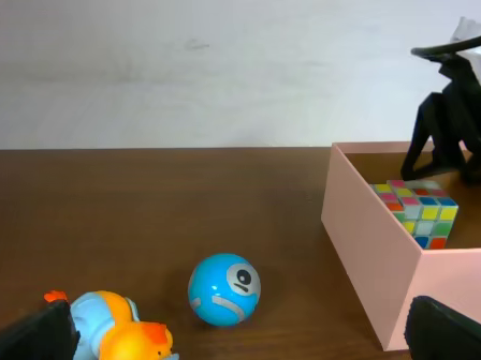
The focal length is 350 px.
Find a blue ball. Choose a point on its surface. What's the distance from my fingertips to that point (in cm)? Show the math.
Where the fingertips would meet: pixel (241, 316), depth ≈ 9.5 cm
Blue ball: pixel (223, 282), depth ≈ 26.1 cm
Ahead = object depth - fingertip depth = 26.1 - 9.5 = 16.6 cm
Right of the fingertips ≈ -1.5 cm
Down from the fingertips ≈ 3.3 cm
Straight-line distance = sqrt(ahead^2 + right^2 + down^2) = sqrt(16.6^2 + (-1.5)^2 + 3.3^2) = 17.0 cm
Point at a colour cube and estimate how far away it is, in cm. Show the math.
Position in the image: (421, 205)
Opposite edges: (399, 180), (448, 236)
Size in pixels = sqrt((448 - 399)^2 + (236 - 180)^2) = 74 px
Real size ≈ 7.5 cm
Distance = focal length * real size / size in pixels = 350 * 7.5 / 74 = 35.5 cm
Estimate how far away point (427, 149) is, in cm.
35.6
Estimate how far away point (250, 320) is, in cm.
29.7
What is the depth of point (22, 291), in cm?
32.0
